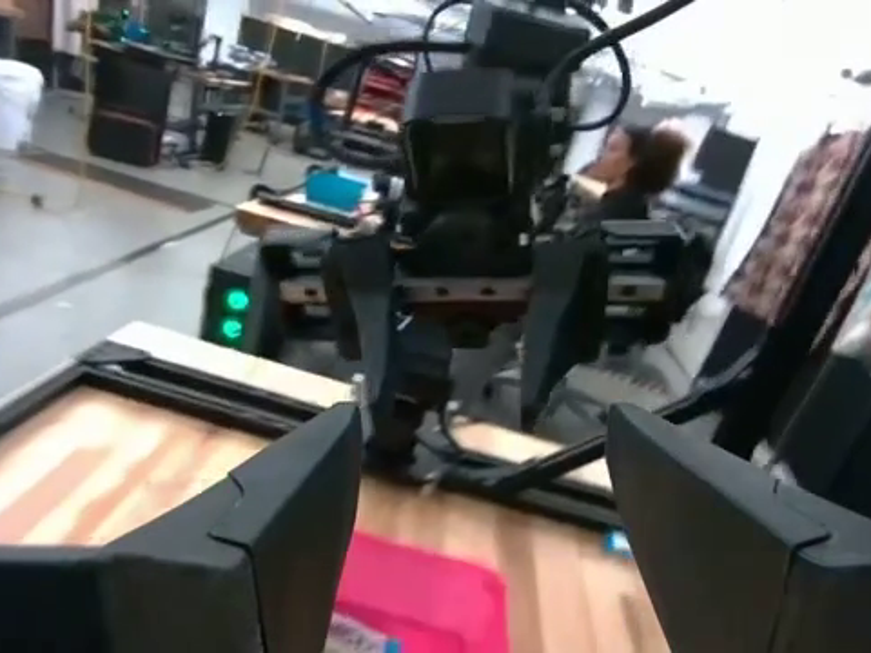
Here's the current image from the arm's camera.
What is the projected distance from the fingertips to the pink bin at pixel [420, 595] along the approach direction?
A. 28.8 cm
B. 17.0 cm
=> A. 28.8 cm
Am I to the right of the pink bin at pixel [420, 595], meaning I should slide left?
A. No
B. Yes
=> B. Yes
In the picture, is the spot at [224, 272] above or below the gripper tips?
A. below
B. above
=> B. above
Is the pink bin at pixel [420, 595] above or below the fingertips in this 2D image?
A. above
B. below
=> B. below
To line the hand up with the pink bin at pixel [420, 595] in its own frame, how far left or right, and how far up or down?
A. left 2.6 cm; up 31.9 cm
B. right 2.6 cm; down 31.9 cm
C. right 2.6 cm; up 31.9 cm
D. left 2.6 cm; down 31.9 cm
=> D. left 2.6 cm; down 31.9 cm
